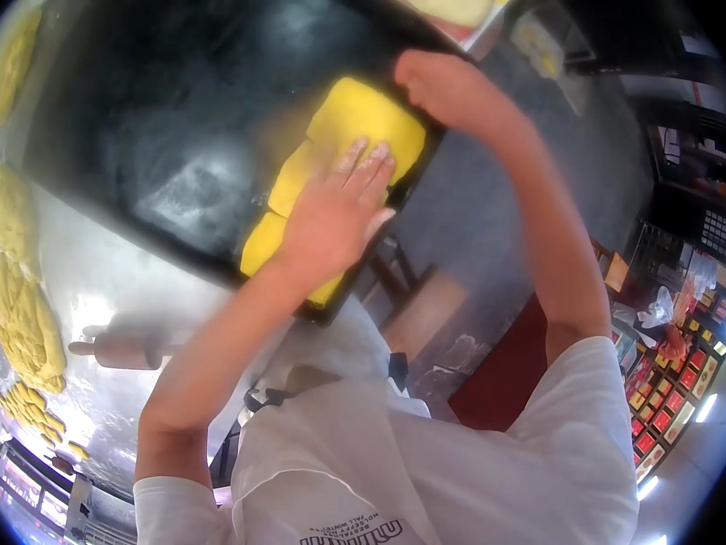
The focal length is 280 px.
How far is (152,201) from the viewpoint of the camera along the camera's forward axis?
27.5 centimetres

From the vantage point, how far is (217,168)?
28.3cm

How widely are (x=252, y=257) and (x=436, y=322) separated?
0.54 metres

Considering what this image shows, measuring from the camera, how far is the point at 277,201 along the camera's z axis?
0.32m

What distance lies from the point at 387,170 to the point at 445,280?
43.2 cm

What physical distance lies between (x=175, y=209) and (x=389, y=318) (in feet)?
1.80

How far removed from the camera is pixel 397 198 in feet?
1.14

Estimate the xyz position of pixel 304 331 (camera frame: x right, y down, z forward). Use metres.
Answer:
(-0.104, 0.106, 0.487)

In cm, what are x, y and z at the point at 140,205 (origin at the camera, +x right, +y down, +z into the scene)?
(-29.1, -8.7, 27.3)

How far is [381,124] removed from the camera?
0.30 m

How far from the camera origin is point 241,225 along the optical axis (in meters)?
0.32

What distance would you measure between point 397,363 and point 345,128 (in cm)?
34.5

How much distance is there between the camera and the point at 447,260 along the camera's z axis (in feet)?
5.41

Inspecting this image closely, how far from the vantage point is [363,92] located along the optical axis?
0.28m

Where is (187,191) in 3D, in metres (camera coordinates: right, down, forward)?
(-0.216, -0.099, 0.284)

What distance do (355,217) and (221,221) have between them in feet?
0.55

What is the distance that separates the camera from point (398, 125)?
30.7 cm

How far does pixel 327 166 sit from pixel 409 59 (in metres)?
0.15
